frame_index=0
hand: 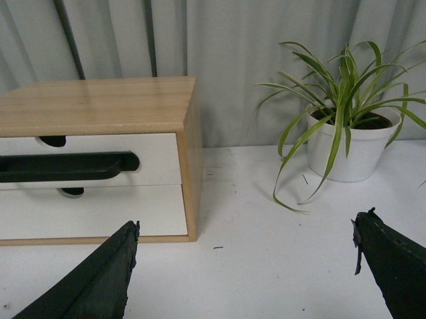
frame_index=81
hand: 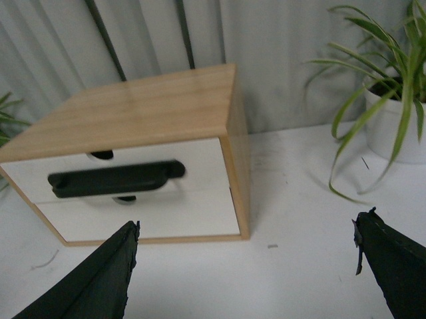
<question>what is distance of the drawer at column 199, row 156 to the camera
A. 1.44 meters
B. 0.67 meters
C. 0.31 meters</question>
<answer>C.</answer>
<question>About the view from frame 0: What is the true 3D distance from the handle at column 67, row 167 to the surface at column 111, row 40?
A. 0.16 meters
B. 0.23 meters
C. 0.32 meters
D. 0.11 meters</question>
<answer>C.</answer>
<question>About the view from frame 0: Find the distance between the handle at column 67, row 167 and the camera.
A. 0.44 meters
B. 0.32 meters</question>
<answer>B.</answer>
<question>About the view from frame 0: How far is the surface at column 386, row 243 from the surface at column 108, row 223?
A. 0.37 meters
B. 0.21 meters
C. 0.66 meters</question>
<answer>A.</answer>
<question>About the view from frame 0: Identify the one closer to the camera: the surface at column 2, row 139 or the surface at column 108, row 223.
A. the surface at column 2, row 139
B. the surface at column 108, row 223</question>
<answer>A.</answer>
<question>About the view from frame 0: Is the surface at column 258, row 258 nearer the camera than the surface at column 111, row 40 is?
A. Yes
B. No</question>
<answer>A.</answer>
